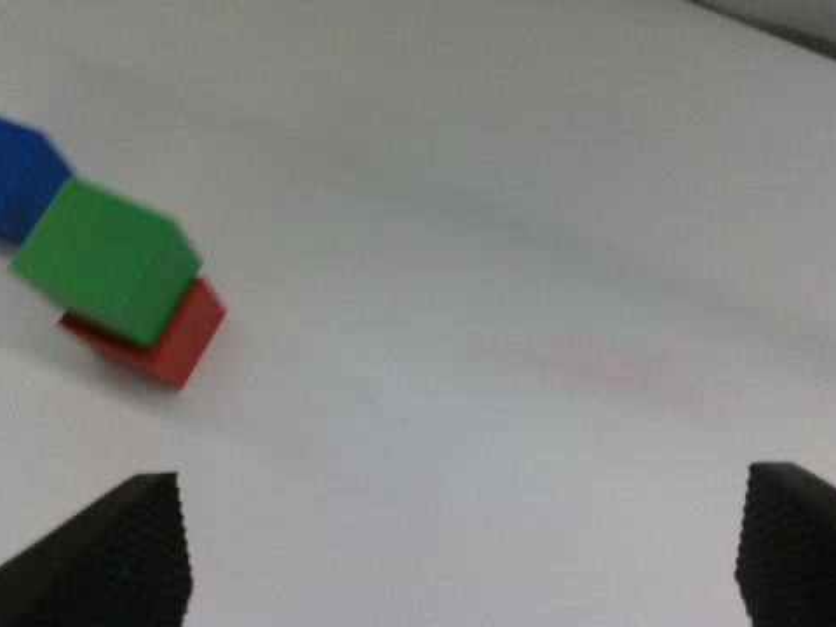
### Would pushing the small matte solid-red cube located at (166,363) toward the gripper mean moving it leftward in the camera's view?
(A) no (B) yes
(A) no

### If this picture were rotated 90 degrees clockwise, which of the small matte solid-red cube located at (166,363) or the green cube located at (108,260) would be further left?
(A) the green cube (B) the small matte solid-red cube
(B) the small matte solid-red cube

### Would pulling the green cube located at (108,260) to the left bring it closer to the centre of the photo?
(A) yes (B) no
(B) no

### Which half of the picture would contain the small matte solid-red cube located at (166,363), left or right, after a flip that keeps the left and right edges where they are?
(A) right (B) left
(B) left

